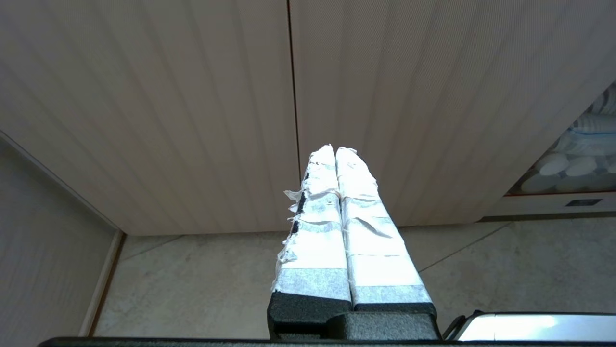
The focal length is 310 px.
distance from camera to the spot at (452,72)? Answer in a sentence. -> From the lens, the spot at (452,72) is about 38 cm away.
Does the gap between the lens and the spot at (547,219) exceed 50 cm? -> Yes
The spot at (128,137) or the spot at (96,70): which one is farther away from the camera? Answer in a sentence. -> Between the spot at (128,137) and the spot at (96,70), the more distant from the lens is the spot at (128,137).
